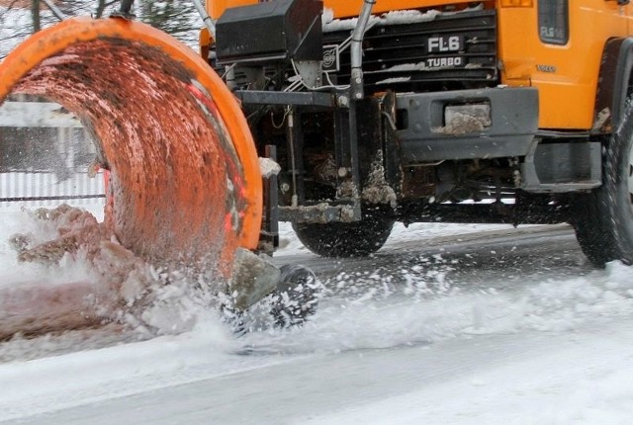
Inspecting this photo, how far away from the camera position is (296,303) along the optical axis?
8047 millimetres

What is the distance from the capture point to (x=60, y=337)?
7895 millimetres

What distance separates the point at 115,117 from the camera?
29.1 ft

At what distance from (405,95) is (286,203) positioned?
88 centimetres

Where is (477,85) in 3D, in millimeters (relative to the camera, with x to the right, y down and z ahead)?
(858, -679, 9844)

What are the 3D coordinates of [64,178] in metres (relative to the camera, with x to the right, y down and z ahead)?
(-3.67, -0.50, 26.89)

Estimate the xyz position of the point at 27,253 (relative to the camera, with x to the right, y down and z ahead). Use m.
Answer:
(-1.45, 0.21, 9.26)

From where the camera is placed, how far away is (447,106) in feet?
31.7

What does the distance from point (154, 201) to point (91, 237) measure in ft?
1.49

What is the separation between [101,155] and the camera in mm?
9875

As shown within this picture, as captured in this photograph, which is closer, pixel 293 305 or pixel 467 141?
pixel 293 305

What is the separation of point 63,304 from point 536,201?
4.05 metres

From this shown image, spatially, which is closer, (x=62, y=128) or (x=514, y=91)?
(x=514, y=91)

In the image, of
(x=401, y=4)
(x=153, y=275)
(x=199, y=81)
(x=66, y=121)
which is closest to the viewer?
(x=199, y=81)

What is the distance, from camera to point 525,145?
9719 mm

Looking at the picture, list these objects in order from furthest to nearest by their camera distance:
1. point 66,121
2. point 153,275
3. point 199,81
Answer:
point 66,121 → point 153,275 → point 199,81

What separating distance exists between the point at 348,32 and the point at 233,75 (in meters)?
0.70

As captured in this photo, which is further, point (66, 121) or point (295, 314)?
point (66, 121)

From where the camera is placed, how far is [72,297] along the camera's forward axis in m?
8.95

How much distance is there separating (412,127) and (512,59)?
0.67 metres

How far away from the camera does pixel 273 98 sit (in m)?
8.34

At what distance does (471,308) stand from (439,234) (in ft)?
29.8

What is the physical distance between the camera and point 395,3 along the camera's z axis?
10133mm
